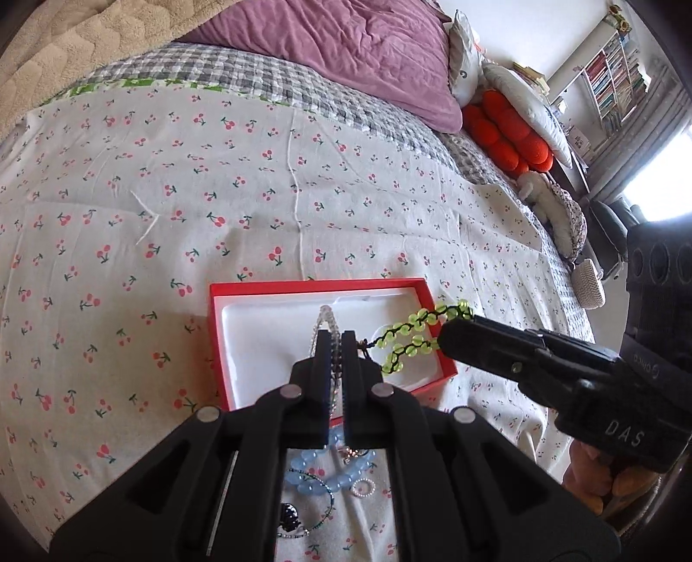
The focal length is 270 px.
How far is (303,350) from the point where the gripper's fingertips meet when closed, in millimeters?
46

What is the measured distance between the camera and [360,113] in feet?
1.304

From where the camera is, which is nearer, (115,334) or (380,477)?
(115,334)

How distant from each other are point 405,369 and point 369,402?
0.135 m

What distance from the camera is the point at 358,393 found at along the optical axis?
0.258 feet

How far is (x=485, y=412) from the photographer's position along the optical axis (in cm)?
25.1

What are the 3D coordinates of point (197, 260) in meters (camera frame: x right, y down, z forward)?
(-0.110, -0.010, 0.194)

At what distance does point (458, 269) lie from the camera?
1.214 feet

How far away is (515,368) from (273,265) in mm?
197

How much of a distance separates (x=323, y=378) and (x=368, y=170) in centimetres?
34.4

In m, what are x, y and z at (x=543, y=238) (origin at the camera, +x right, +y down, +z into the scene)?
(0.585, -0.094, 0.571)

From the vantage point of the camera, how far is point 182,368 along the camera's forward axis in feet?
0.486

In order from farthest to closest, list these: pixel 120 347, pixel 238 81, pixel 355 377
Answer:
pixel 238 81
pixel 120 347
pixel 355 377

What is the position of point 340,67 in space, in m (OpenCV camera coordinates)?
(0.012, -0.448, 0.456)

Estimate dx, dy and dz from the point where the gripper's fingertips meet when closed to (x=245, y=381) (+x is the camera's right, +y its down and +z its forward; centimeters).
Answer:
(-5.2, 2.9, 1.0)

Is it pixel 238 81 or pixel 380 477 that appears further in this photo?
pixel 238 81

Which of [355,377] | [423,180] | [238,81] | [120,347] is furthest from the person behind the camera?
[423,180]

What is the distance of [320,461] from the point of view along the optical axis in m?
0.165

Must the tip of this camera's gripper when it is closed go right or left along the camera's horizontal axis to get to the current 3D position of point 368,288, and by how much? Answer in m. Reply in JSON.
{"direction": "right", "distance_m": 0.027}

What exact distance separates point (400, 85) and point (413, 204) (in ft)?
1.323

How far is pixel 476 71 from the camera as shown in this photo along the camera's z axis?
616mm

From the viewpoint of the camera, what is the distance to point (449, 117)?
62.4cm

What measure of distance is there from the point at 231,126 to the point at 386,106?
0.390m

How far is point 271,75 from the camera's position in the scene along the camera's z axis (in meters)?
0.315

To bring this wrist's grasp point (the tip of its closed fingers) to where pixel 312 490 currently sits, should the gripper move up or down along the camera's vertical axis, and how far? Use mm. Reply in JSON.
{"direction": "down", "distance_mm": 127}

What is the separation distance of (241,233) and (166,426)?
171mm
